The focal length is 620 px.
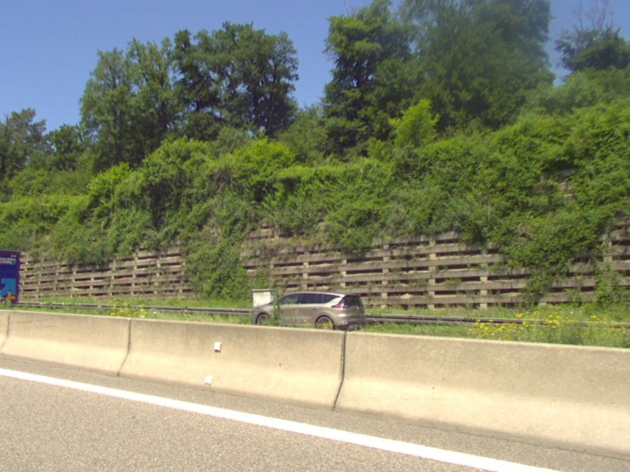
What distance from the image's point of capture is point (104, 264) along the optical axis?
4395 centimetres

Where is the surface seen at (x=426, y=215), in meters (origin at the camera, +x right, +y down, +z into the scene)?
(5.24, -0.96, 31.12)

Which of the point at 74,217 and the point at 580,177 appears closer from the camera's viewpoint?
the point at 580,177

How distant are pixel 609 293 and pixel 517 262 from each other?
12.2 feet

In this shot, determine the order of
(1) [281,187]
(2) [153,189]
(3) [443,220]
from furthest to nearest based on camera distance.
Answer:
(2) [153,189]
(1) [281,187]
(3) [443,220]

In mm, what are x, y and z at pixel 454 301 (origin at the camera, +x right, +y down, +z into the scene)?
(6276, 2962, 29630)

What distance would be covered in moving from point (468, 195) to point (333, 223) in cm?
718

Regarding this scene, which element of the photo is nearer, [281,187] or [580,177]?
[580,177]

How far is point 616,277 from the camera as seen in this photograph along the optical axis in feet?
87.0

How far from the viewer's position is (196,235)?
130 ft

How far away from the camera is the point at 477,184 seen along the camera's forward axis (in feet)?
101

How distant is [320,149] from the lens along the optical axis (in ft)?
228

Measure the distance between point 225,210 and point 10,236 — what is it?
25.3 metres

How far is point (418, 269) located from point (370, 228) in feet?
11.0

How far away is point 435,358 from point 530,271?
77.2ft

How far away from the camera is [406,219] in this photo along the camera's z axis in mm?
32052

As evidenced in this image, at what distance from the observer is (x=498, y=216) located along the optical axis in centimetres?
2975

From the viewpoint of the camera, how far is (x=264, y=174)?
37.2 meters

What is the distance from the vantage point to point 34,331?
9885 mm

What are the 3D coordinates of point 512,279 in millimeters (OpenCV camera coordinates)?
(8475, 1883, 28669)

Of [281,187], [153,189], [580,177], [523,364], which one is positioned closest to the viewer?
[523,364]

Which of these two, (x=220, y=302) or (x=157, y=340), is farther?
(x=220, y=302)

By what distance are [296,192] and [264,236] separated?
322 centimetres
